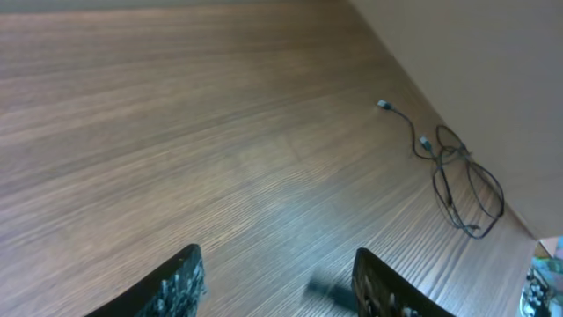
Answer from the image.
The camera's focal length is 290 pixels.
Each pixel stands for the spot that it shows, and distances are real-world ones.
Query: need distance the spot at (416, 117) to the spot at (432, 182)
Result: 17.3 cm
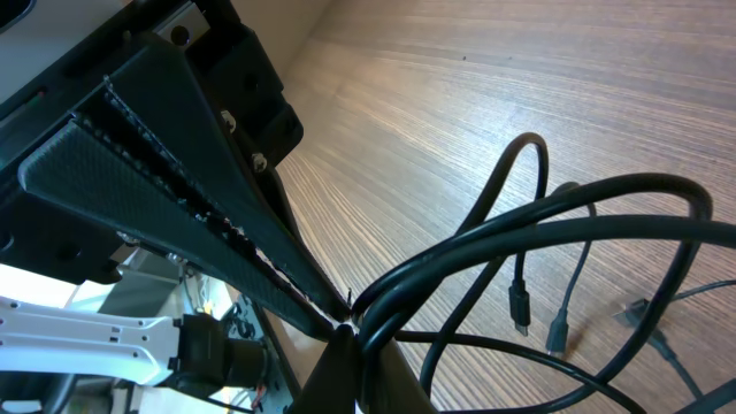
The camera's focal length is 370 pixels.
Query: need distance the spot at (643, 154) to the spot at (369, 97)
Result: 41.2 cm
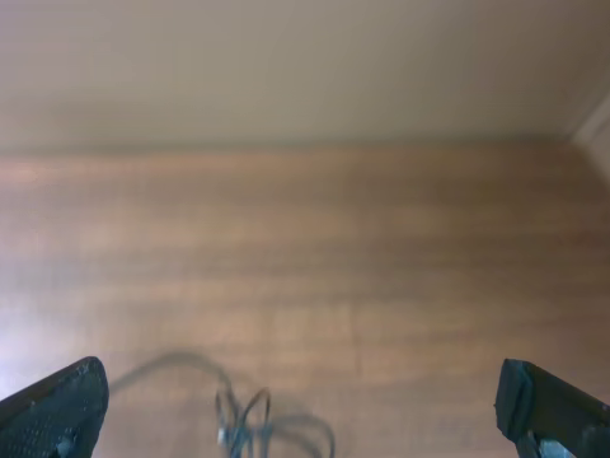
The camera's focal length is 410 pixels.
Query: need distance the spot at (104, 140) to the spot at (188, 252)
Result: 24.6 cm
